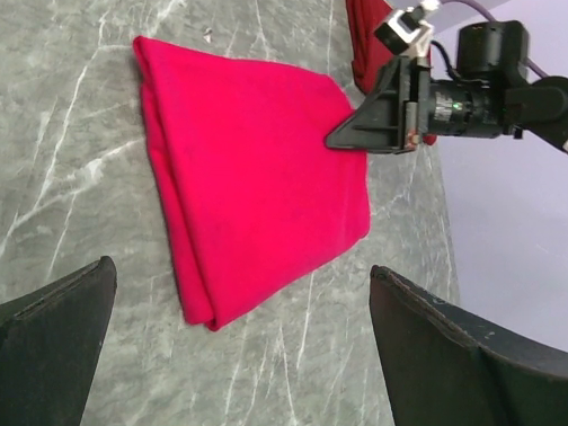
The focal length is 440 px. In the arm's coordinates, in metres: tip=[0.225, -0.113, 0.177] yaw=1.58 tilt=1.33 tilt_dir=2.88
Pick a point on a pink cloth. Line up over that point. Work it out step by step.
Pink cloth: at (264, 205)
Going straight down, the gripper lands at: (33, 309)
Offset right in the image ≈ 0.166 m
Offset up in the image ≈ 0.105 m
Image right, in the arm's axes = (cos(yaw), sin(yaw)) = (cos(1.58), sin(1.58)) = (-0.009, 1.000)
Image up, in the arm's axes = (-sin(yaw), cos(yaw)) = (-1.000, -0.009)
Move = offset right × image right + offset up × image up = 0.166 × (-0.009, 1.000) + 0.105 × (-1.000, -0.009) = (-0.106, 0.165) m
Goal = tip + move = (0.225, -0.113) + (-0.106, 0.165) = (0.119, 0.052) m
Length of the move = √((-0.106)² + 0.165²) = 0.196 m
Lined up to begin with (within 0.02 m)? 0.196 ≥ 0.02, so no
